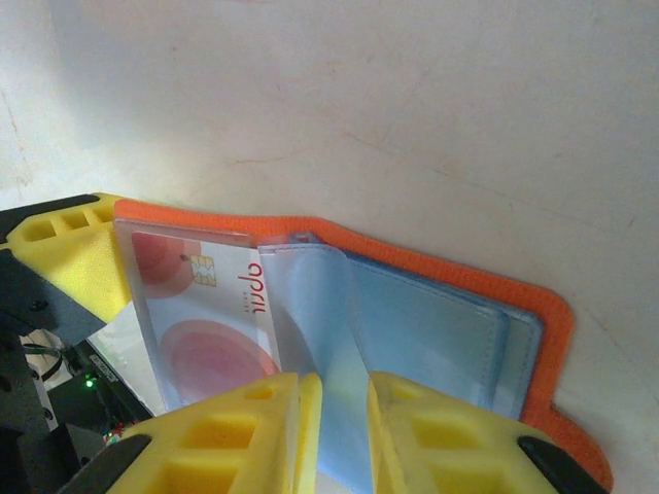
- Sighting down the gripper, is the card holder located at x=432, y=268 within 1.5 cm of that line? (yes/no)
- No
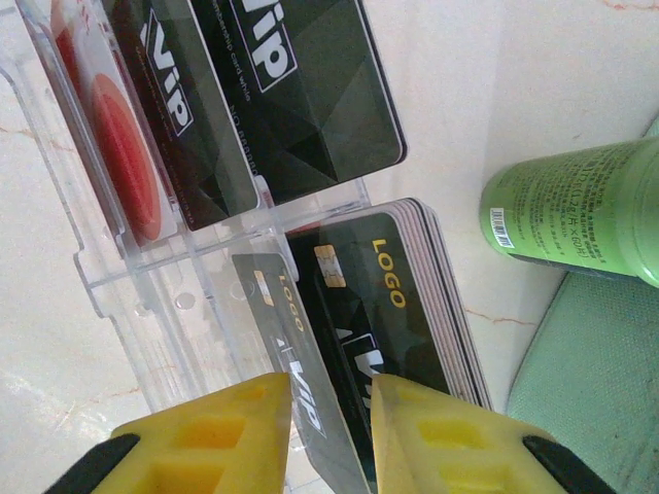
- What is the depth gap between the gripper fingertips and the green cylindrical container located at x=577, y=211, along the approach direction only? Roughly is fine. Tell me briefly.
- 6 cm ahead.
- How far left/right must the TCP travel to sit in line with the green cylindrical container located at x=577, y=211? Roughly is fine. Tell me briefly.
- Approximately 8 cm to the right.
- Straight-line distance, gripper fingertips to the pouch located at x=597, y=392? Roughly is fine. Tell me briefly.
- I'd put it at 13 cm.
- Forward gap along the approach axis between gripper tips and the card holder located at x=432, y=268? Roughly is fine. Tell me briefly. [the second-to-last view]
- 2 cm or so.
